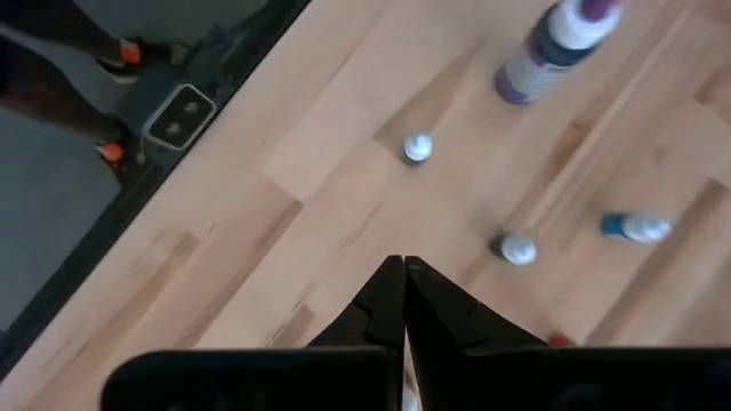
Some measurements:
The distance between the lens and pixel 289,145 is 0.275 m.
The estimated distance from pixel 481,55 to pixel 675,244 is 0.200 m.
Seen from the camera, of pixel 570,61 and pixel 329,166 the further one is pixel 329,166.
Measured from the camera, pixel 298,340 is 0.267 m away.
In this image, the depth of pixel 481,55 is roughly 0.277 m.
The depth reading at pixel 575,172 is 0.272 m.
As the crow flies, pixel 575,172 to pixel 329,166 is 0.182 m.
